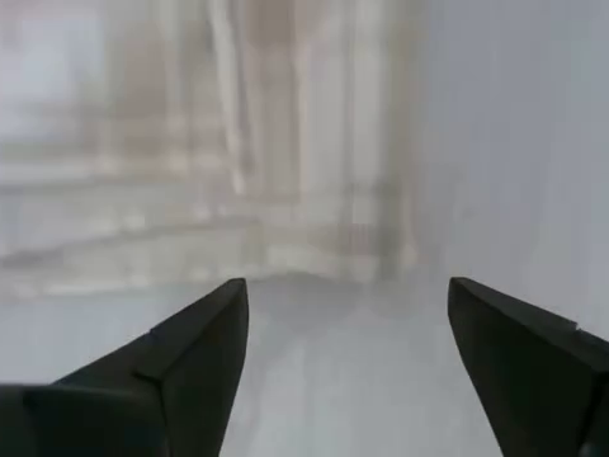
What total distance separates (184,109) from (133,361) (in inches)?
5.00

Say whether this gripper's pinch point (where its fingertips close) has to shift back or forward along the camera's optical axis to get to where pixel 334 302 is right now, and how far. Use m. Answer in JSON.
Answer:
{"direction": "forward", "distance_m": 0.066}

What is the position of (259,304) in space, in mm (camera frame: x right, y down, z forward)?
(-19, 32, 175)

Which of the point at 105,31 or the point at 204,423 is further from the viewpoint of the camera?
the point at 105,31

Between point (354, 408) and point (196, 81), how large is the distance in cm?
15.4

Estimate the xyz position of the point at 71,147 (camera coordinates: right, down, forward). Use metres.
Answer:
(-0.096, -0.033, 0.170)

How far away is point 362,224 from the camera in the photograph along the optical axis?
173 millimetres

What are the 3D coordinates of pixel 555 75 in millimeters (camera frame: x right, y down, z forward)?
(105, -64, 170)

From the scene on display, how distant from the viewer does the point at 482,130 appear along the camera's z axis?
17.2cm

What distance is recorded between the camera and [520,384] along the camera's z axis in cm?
7.5

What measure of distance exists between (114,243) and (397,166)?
123 mm

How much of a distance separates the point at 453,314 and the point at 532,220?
0.097 meters

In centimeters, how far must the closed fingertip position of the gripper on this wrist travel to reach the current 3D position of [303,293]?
6.7

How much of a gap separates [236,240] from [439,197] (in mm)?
87

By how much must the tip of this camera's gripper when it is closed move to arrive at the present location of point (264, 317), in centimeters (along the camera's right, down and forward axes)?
(-2.9, 1.8, 6.6)

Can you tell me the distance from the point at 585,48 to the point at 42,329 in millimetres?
258

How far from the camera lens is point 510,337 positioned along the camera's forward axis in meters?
0.077

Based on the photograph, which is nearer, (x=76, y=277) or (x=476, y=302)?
(x=476, y=302)

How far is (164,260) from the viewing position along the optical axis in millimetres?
174

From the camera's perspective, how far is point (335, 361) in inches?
6.96

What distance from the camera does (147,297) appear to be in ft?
0.572

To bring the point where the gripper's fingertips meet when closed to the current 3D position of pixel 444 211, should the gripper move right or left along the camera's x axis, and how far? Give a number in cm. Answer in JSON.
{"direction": "right", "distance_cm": 4.8}

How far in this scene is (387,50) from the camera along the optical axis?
0.169m

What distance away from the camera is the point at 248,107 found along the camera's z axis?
16.9cm

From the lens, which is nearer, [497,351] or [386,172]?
[497,351]
